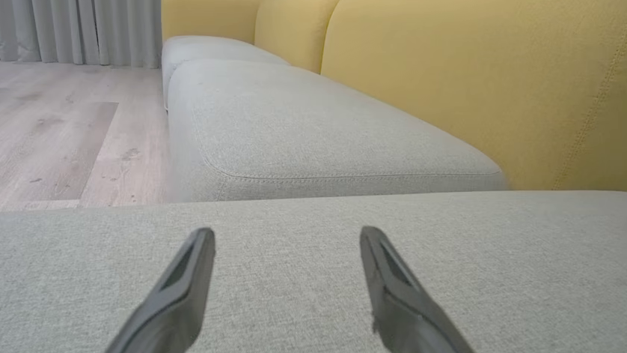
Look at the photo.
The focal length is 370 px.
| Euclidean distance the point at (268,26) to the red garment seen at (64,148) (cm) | Not in frame. |
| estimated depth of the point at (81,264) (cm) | 21 |
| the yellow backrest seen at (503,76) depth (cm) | 75 |
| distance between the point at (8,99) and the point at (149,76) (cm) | 110 |
